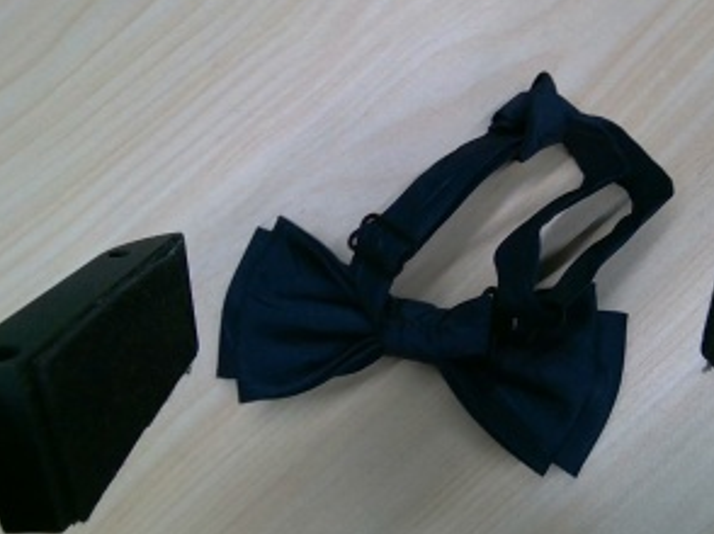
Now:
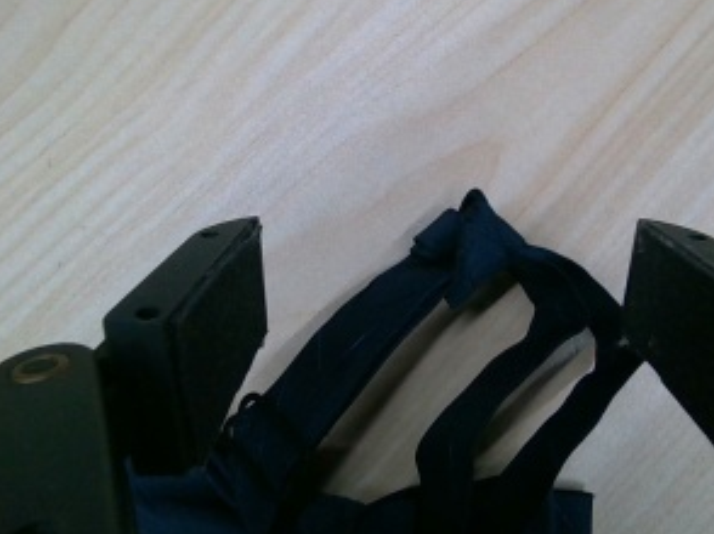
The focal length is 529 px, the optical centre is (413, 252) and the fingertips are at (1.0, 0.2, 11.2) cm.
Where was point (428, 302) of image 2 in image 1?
[503, 155]
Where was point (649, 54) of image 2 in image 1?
out of view
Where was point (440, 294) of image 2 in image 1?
[512, 151]
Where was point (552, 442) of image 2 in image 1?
[595, 257]
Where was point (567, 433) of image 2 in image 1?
[605, 250]
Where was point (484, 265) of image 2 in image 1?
[548, 128]
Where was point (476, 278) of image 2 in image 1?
[542, 139]
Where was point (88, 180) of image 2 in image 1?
[243, 77]
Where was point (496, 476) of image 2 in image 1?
[551, 287]
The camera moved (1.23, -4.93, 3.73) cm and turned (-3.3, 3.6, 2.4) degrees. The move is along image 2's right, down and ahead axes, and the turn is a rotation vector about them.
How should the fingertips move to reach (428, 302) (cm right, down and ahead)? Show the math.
Match in image 1: (503, 155)
Lens distortion: small
Without the rotation = (503, 155) rotated by (3.3, -3.6, -2.4) degrees = (465, 121)
Disparity in y = 121 - 302 = -181 px
Pixels from centre = 121 - 252 = -131 px
Depth = (focal length · move down - pixels from centre · move ahead) / disparity = (529 · (-4.93) - (-131) · 3.73) / (-181) = (-2607.97 - (-488.63)) / (-181) = -2119.34 / (-181) = 11.7 cm
Right of the camera = (x - centre x) · depth / focal length = (428 - 413) · 11.7 / 529 = 0.3 cm
Down from the camera = (y - centre y) · depth / focal length = (302 - 252) · 11.7 / 529 = 1.1 cm
Offset = (right, down, depth) - fingertips = (0.3, 1.1, 11.7) - (1.0, 0.2, 11.2) = (-0.7, 0.9, 0.5) cm
If I closed now, would that point be between the fingertips? maybe
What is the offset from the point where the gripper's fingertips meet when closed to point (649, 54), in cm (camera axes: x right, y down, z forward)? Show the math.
Match in image 1: out of view, so can't triangulate
Depth ≈ 13.5 cm
Right of the camera = (x - centre x) · depth / focal length = (649 - 413) · 13.5 / 529 = 6.0 cm
Down from the camera = (y - centre y) · depth / focal length = (54 - 252) · 13.5 / 529 = -5.1 cm
Offset = (right, down, depth) - fingertips = (6.0, -5.1, 13.5) - (1.0, 0.2, 11.2) = (5.0, -5.3, 2.3) cm
If I closed now, would that point be between the fingertips? no
